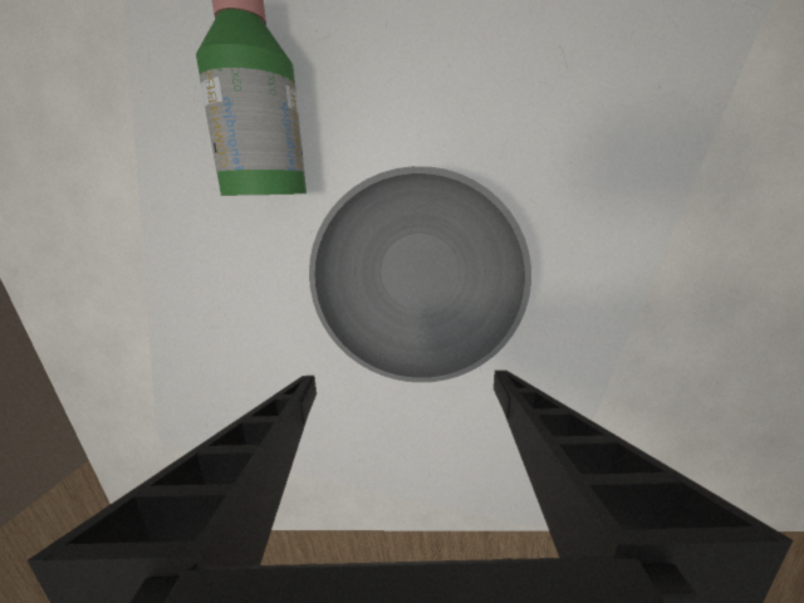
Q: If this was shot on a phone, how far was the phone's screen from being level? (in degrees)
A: 19
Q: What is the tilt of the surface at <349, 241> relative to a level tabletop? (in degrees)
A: 34
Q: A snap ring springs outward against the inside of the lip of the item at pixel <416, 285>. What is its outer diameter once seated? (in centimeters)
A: 15
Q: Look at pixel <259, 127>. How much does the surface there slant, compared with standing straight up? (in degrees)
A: 59
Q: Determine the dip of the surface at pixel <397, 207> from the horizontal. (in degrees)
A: 28
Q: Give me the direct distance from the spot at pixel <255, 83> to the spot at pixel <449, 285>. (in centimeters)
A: 19
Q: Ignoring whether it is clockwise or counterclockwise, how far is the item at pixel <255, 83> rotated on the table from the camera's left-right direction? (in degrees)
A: 89
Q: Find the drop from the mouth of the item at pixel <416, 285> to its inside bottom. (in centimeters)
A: 4
